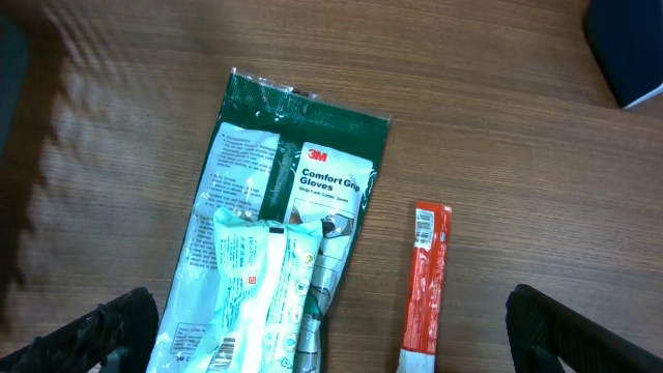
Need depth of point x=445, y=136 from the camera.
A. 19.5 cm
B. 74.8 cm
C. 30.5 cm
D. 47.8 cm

C.

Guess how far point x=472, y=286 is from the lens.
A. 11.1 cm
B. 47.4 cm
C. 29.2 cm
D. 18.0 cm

C.

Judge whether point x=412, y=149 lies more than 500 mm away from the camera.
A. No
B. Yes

A.

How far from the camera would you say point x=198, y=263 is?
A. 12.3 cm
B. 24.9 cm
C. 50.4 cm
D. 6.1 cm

B.

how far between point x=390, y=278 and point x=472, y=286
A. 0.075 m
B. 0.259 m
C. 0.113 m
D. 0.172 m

A.

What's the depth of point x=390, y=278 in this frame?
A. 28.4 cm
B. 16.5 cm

A.

